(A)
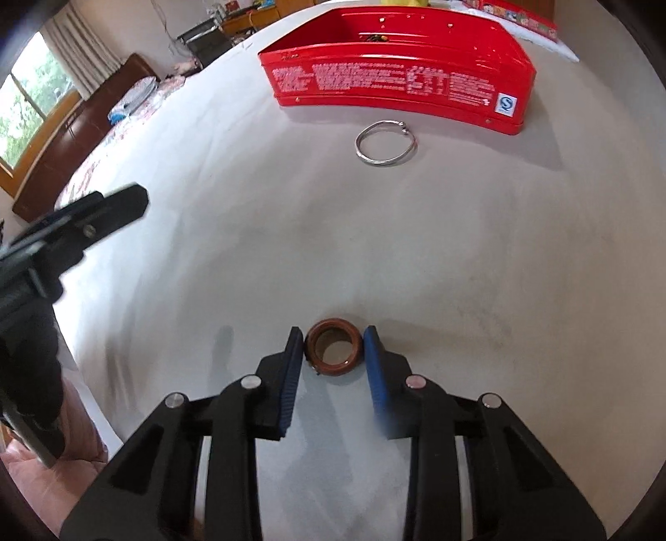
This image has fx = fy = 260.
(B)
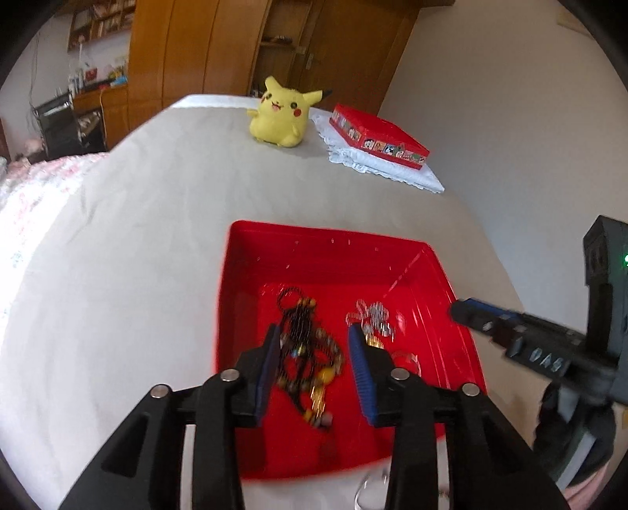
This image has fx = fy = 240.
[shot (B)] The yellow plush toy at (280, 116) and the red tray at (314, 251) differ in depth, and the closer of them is the red tray.
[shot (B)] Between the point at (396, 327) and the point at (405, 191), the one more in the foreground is the point at (396, 327).
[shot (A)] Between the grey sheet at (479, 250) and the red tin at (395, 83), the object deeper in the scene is the red tin.
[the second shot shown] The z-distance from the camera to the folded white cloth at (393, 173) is 21.6 in.
